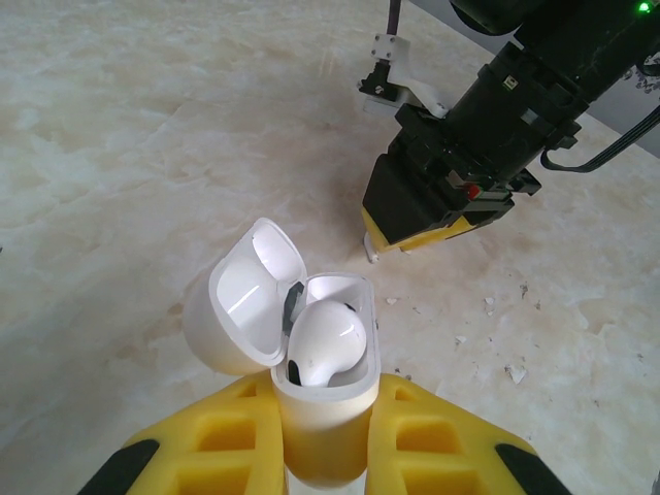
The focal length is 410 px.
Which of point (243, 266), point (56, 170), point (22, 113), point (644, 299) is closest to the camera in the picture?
point (243, 266)

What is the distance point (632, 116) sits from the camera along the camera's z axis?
59.3 centimetres

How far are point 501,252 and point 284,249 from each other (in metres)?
0.285

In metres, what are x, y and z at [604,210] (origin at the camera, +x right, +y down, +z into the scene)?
(0.300, -0.043, 0.427)

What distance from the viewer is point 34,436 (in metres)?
0.189

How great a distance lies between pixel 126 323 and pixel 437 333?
0.199m

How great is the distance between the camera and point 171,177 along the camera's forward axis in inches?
12.07

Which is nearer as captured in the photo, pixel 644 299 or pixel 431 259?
pixel 431 259

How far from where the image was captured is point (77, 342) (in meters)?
0.219

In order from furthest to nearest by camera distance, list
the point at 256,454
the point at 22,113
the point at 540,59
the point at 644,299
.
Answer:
1. the point at 644,299
2. the point at 22,113
3. the point at 540,59
4. the point at 256,454

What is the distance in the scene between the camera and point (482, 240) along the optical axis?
0.350 meters

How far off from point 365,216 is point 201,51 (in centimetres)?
28.0

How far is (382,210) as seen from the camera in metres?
0.265

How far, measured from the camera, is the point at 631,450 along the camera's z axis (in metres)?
0.263

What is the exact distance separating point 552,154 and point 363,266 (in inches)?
12.59

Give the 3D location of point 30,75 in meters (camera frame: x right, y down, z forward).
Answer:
(-0.244, -0.146, 0.335)

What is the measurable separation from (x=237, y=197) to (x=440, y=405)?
0.261m

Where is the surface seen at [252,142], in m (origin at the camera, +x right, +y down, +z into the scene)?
(-0.062, -0.094, 0.352)

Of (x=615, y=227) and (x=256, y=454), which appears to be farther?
(x=615, y=227)

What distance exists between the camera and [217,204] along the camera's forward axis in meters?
0.301

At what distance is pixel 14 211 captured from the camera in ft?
0.842

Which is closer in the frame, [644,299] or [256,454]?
[256,454]

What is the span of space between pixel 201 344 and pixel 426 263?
26.5cm
